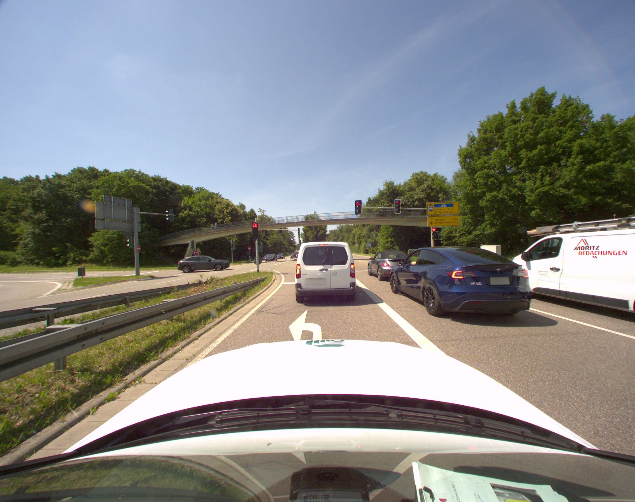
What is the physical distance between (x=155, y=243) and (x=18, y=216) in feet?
110

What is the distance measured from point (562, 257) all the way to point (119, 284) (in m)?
21.9

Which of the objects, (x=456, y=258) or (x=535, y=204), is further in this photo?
(x=535, y=204)

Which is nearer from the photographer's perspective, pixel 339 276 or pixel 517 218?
pixel 339 276

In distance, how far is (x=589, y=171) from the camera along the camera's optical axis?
15935 mm

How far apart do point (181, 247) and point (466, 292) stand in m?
58.8

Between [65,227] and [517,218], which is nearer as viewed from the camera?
[517,218]

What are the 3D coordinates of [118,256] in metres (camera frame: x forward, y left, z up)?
(43.05, 36.92, -1.27)

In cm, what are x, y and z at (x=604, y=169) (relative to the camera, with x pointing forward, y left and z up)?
(1703, -2029, 565)

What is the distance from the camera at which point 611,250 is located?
5056mm

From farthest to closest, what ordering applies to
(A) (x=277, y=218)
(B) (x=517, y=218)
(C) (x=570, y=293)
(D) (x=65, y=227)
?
(D) (x=65, y=227)
(A) (x=277, y=218)
(B) (x=517, y=218)
(C) (x=570, y=293)

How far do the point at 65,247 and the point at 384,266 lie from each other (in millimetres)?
62436

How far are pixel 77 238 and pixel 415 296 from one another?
213 feet

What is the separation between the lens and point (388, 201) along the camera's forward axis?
3859cm

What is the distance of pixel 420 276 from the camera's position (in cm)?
613

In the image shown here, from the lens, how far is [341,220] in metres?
36.4

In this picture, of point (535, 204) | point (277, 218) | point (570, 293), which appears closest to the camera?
point (570, 293)

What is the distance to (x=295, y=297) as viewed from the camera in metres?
7.86

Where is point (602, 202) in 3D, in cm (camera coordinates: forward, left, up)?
(1657, -1957, 326)

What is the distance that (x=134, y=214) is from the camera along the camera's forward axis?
19.5 m

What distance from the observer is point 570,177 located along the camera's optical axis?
1636cm

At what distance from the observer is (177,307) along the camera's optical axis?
468 centimetres

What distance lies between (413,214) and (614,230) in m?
32.9
